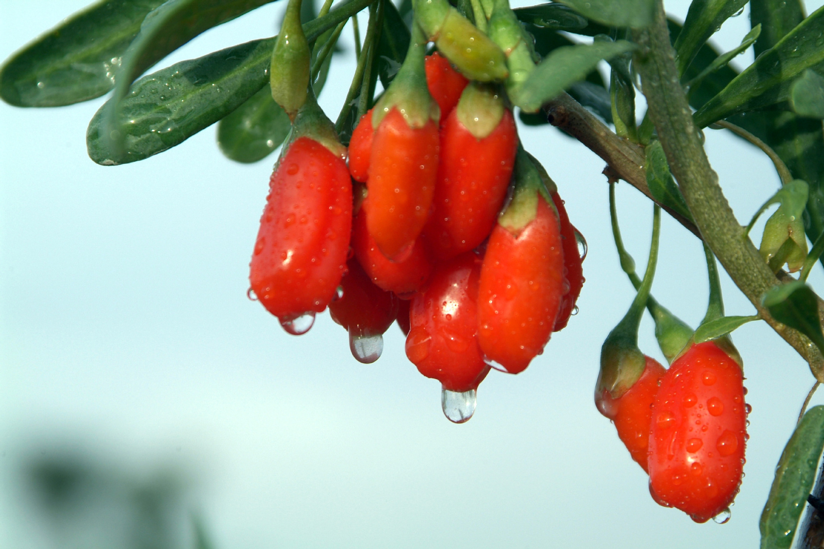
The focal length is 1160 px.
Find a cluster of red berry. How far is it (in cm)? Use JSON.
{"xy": [422, 238], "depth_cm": 11.2}
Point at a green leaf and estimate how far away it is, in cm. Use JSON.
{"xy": [565, 70], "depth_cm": 10.2}
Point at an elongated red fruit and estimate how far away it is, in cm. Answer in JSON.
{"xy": [303, 232], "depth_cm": 10.8}
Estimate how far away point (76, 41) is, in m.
0.134
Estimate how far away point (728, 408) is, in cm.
12.3
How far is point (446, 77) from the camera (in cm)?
11.6
